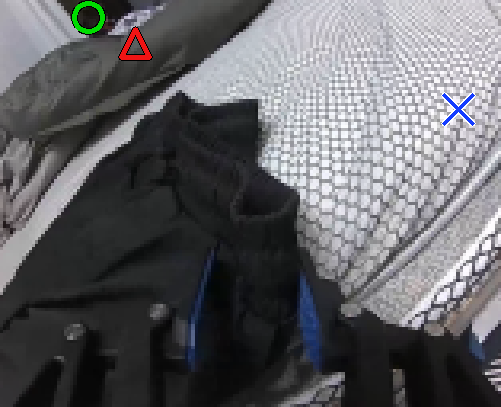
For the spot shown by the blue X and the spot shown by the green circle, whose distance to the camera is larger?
the spot shown by the green circle
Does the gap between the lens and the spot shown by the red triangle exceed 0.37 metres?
yep
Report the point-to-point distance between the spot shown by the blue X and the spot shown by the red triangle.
roughly 0.58 metres
